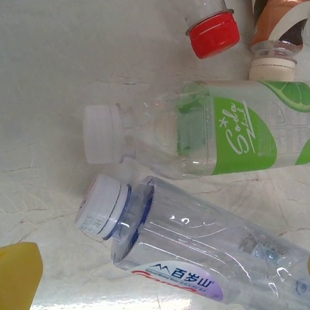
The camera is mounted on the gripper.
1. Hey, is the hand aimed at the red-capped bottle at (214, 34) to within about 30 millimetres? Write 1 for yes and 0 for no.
0
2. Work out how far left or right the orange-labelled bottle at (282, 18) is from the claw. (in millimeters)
76 millimetres right
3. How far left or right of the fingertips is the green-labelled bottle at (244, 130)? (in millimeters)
39 millimetres right
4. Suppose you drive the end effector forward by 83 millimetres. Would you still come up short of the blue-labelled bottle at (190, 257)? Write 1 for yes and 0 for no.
0
